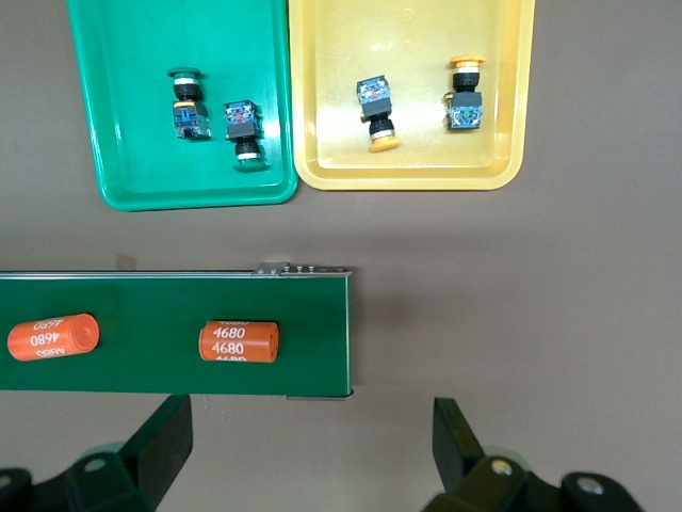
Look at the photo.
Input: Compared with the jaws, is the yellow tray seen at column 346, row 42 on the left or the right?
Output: Right for the yellow tray.
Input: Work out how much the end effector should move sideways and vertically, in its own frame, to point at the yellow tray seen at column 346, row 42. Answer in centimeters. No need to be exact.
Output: It's 2 cm to the right and 27 cm up in the gripper's frame.
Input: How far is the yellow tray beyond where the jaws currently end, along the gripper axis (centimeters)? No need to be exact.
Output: The yellow tray is 35 cm ahead.
